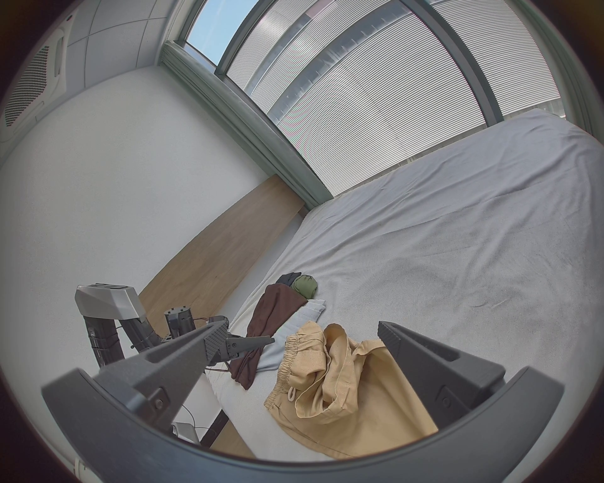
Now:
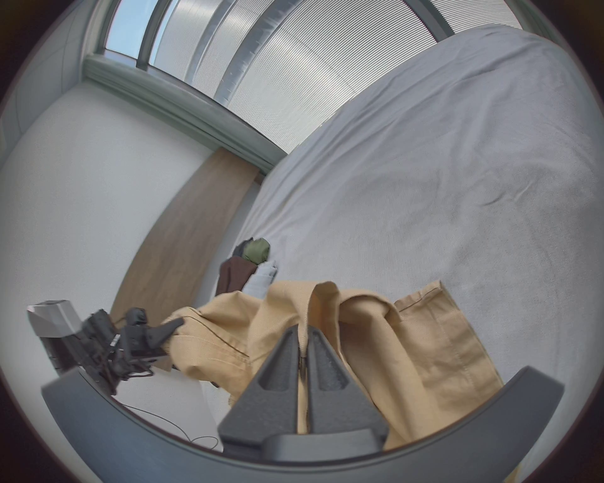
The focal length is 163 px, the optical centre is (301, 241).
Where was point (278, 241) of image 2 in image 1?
[326, 283]
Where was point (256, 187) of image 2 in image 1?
[298, 219]
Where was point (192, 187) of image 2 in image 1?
[245, 205]
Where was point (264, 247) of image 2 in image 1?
[315, 286]
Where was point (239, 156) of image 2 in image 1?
[289, 187]
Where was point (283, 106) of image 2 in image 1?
[341, 155]
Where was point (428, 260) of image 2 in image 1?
[436, 329]
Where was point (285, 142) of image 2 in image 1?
[332, 184]
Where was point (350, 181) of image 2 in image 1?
[397, 259]
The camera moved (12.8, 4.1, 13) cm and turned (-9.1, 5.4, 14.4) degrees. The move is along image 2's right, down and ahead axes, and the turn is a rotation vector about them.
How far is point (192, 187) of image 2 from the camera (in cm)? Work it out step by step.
In image 1: (245, 205)
Lens distortion: too large to triangulate
Depth by eye ≈ 91.4 cm
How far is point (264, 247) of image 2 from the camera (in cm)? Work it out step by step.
In image 1: (315, 286)
Lens distortion: small
Corrected for the turn = (315, 286) rotated by (9.1, -5.4, -14.4) degrees = (307, 256)
Disparity in x = 307 - 264 = 43 px
Pixels from centre = 307 - 301 = 6 px
Depth = (focal length × move right - pixels from centre × move ahead) / disparity = (163 × 12.8 - 6 × 13) / 43 = (2086.4 - 78) / 43 = 2008.4 / 43 = 46.7 cm
